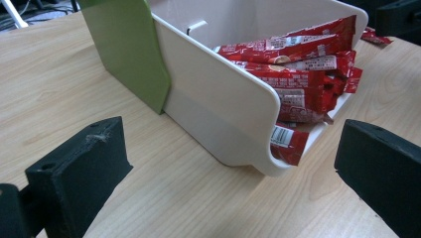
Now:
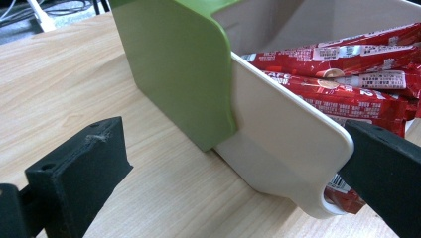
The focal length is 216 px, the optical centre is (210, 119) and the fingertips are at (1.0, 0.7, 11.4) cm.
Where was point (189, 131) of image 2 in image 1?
[146, 99]
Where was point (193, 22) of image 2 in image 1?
out of view
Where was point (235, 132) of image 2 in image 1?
[171, 87]
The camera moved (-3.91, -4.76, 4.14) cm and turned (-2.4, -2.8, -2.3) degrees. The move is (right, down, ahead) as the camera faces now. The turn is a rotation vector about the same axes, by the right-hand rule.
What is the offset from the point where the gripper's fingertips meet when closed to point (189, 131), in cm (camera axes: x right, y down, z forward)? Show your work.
Match in image 1: (146, 99)
Lens distortion: small
Corrected for the turn = (146, 99) rotated by (2.4, 2.8, 2.3) degrees = (158, 88)
Disparity in y = 88 - 131 = -43 px
Pixels from centre = 88 - 119 = -31 px
Depth = (focal length * move down - pixels from centre * move ahead) / disparity = (216 * (-4.76) - (-31) * 4.14) / (-43) = (-1028.16 - (-128.34)) / (-43) = -899.82 / (-43) = 20.9 cm
Right of the camera = (x - centre x) * depth / focal length = (189 - 210) * 20.9 / 216 = -2.0 cm
Down from the camera = (y - centre y) * depth / focal length = (131 - 119) * 20.9 / 216 = 1.2 cm
From the fingertips = (right, down, depth) - fingertips = (-2.0, 1.2, 20.9) - (1.0, 0.7, 11.4) = (-3.0, 0.5, 9.5) cm
Between the fingers? no
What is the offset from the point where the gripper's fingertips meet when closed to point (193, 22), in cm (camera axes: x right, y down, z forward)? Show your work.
Match in image 1: out of view, so can't triangulate
Depth by eye: about 11.0 cm
Right of the camera = (x - centre x) * depth / focal length = (193 - 210) * 11.0 / 216 = -0.9 cm
Down from the camera = (y - centre y) * depth / focal length = (22 - 119) * 11.0 / 216 = -4.9 cm
From the fingertips = (right, down, depth) - fingertips = (-0.9, -4.9, 11.0) - (1.0, 0.7, 11.4) = (-1.9, -5.6, -0.4) cm
Between the fingers? no
